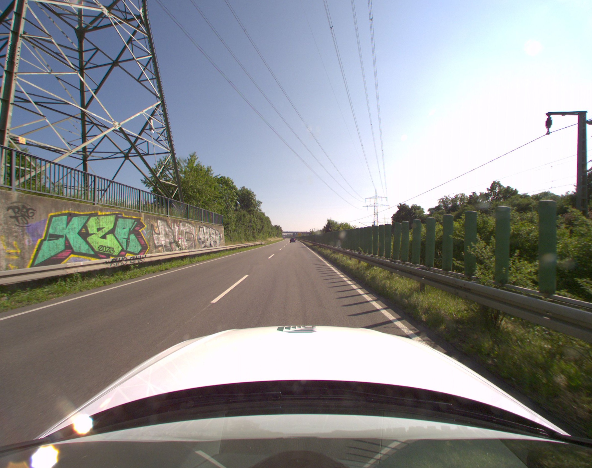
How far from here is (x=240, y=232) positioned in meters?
43.2

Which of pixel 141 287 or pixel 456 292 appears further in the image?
pixel 141 287

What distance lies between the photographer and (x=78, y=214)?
7.81 meters

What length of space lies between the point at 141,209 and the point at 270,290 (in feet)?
28.4

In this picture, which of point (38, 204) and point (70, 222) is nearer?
point (38, 204)

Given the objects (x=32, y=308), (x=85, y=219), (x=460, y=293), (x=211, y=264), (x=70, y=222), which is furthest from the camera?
(x=211, y=264)

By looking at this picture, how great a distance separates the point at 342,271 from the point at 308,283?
319 cm

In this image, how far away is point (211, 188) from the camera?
2522 centimetres

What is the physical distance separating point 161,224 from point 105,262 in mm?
4661

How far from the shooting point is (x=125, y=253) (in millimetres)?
10005

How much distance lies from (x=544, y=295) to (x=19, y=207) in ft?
36.1

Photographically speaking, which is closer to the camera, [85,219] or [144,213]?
[85,219]

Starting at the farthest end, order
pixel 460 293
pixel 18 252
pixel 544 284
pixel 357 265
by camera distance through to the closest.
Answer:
pixel 357 265
pixel 18 252
pixel 460 293
pixel 544 284

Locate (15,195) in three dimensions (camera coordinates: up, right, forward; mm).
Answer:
(975, -7278, 6066)

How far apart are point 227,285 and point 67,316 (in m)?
3.81

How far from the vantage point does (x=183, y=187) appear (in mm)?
20977

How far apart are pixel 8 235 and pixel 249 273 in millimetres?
6902

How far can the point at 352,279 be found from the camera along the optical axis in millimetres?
8236

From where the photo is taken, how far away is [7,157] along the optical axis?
6043mm

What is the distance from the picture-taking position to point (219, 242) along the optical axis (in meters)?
22.2

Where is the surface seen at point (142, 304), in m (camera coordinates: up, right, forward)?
(-1.63, -3.58, 5.48)

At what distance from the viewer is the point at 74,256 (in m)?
7.56

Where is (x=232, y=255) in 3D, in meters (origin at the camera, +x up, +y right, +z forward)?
(-1.86, -5.59, 20.55)
